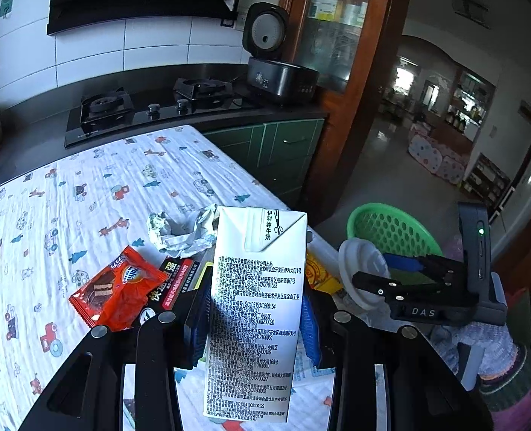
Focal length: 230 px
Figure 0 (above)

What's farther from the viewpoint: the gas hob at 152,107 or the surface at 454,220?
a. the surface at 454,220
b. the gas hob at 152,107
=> a. the surface at 454,220
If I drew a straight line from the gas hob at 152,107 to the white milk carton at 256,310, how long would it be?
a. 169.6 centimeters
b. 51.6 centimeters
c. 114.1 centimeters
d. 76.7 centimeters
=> d. 76.7 centimeters
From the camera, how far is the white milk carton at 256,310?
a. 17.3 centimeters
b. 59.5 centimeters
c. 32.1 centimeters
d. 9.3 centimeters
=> d. 9.3 centimeters
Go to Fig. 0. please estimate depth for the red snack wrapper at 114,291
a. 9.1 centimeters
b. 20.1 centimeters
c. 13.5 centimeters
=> b. 20.1 centimeters
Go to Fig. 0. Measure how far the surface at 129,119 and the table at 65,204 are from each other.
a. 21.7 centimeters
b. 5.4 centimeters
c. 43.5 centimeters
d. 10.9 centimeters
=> c. 43.5 centimeters
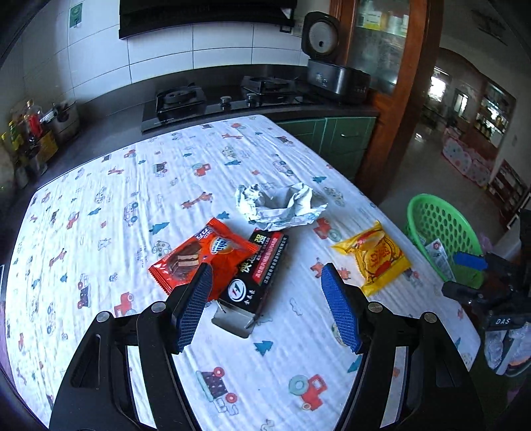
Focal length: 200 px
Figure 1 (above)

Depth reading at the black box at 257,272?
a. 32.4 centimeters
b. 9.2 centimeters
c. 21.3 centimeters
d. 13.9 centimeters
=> c. 21.3 centimeters
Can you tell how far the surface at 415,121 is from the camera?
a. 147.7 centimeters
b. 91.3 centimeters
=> b. 91.3 centimeters
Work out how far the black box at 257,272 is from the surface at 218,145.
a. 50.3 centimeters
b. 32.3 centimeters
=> b. 32.3 centimeters
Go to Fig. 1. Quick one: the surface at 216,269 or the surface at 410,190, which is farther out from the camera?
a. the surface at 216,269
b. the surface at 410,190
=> b. the surface at 410,190
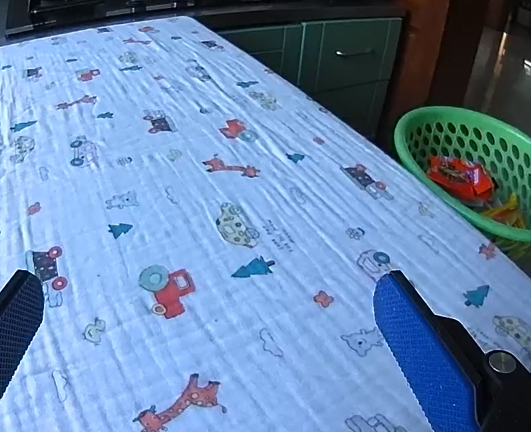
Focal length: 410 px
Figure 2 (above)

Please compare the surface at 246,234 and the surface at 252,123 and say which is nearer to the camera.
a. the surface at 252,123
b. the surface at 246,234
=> b. the surface at 246,234
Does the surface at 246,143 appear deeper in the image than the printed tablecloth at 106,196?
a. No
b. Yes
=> b. Yes
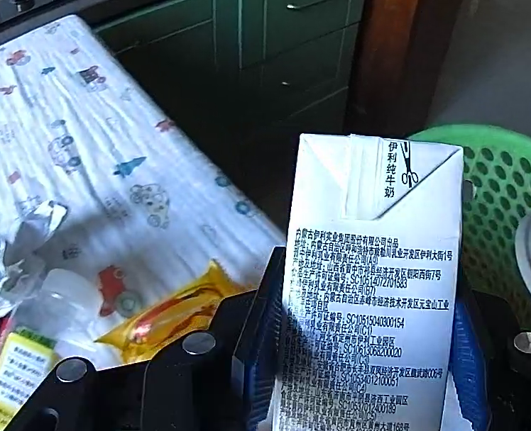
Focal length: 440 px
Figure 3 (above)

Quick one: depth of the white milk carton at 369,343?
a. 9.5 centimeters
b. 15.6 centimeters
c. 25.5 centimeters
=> a. 9.5 centimeters
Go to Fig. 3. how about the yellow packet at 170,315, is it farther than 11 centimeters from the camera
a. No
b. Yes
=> b. Yes
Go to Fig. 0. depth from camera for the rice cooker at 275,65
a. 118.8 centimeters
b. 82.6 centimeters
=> b. 82.6 centimeters
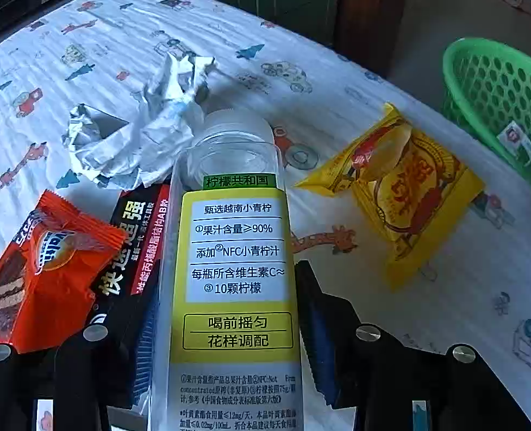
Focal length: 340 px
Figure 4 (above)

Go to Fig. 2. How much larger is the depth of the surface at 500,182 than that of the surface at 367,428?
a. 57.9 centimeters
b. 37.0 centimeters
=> b. 37.0 centimeters
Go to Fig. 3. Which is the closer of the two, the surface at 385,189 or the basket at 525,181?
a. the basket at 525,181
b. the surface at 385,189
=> b. the surface at 385,189
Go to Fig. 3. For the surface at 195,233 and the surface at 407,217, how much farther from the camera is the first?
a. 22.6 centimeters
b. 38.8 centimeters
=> a. 22.6 centimeters
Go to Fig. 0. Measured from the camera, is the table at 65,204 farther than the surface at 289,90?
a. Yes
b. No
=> b. No
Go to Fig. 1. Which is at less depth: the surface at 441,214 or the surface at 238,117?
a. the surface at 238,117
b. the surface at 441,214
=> b. the surface at 441,214
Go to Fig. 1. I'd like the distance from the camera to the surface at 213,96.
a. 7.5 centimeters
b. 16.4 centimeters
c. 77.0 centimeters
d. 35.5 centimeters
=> c. 77.0 centimeters
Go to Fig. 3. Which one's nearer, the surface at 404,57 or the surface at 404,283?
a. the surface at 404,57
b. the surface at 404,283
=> b. the surface at 404,283
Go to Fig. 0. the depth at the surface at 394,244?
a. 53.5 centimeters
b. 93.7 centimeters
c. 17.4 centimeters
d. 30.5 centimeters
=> a. 53.5 centimeters
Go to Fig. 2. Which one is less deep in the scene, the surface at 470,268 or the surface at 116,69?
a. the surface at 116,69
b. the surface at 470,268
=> b. the surface at 470,268
